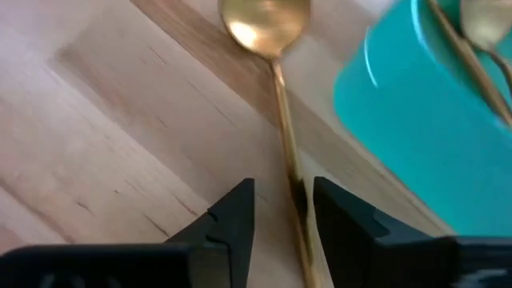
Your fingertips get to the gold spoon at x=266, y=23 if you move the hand one centimetre left, seven centimetres up and four centimetres forward.
